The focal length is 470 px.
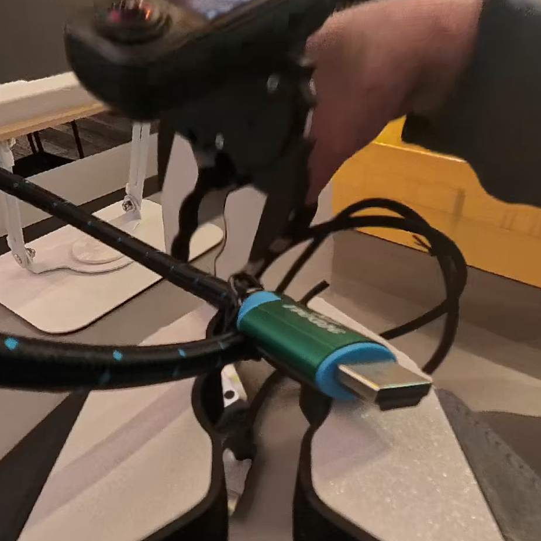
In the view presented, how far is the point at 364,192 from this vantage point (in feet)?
1.68

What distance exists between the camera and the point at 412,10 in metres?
0.26

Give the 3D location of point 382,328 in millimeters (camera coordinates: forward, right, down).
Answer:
(402, 96, 53)

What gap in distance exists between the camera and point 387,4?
0.26m

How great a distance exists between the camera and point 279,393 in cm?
34.0

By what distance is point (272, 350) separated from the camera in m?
0.10

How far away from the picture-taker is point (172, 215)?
0.30m

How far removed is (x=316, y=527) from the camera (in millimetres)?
65

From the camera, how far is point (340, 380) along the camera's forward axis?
8.7 centimetres

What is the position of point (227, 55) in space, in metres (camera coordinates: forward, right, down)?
(0.196, -0.017, -0.080)

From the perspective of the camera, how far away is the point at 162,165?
29.7 centimetres
